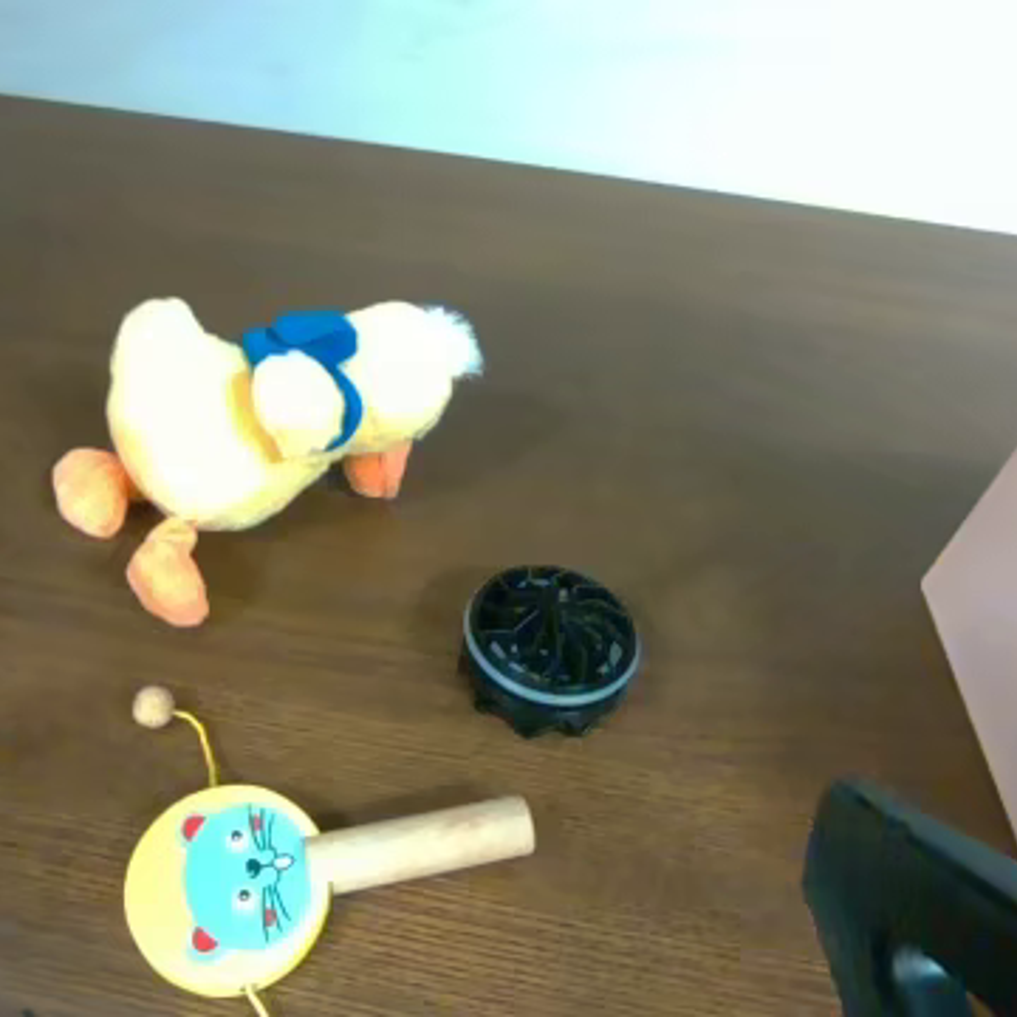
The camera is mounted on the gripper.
- To slide the black round wheel-like toy away from the yellow cat-face rattle, which way should I push it, right or left, from the camera's view?
= right
- If this photo were flipped top-to-bottom, on which side of centre would the yellow cat-face rattle be: right or left?
= left
- If the picture were mirrored top-to-bottom, would the black round wheel-like toy then sit nearer the bottom edge than the yellow cat-face rattle?
= yes
- If a sheet slid horizontally across the camera's lens and covered the black round wheel-like toy before the yellow plush duck, which side did it come in from, right or left?
= right
